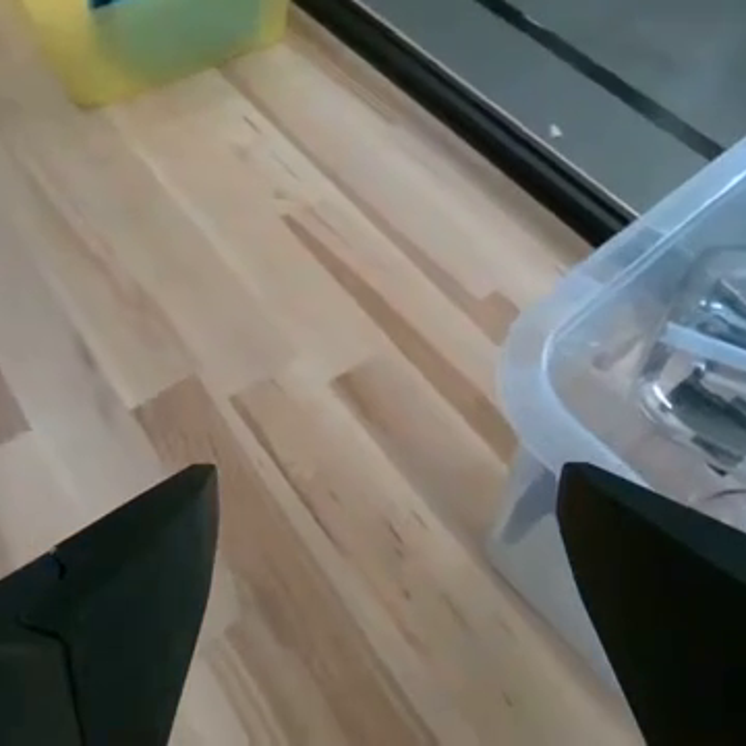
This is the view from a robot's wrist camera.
(1) In the wrist camera image, what side-to-side and up-down translation aligns the tool tip with the yellow bin at (127, 44)? Answer in mm.
Solution: 149 mm to the left, then 103 mm up
(2) Project the fingertip-to-yellow bin at (127, 44) vector onto the approach axis: how long is it? Answer in mm.
Solution: 387 mm
